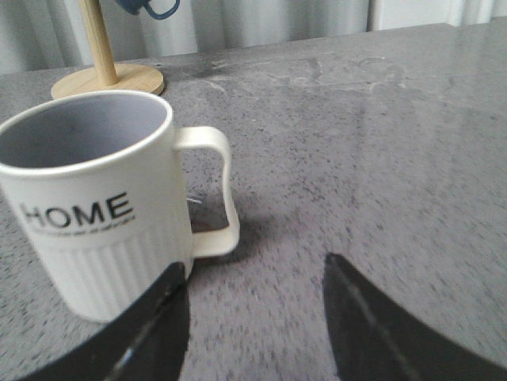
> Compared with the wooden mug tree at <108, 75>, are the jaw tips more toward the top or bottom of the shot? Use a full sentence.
The jaw tips are closer to the bottom edge than the wooden mug tree at <108, 75>.
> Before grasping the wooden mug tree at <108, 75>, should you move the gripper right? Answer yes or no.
No.
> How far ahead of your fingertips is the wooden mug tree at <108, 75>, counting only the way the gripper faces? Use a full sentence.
Moving straight along its axis, the tool tip reaches the level of the wooden mug tree at <108, 75> after 34.8 centimetres.
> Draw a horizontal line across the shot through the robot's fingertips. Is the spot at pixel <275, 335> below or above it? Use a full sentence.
In the shot, the spot at pixel <275, 335> is below the robot's fingertips.
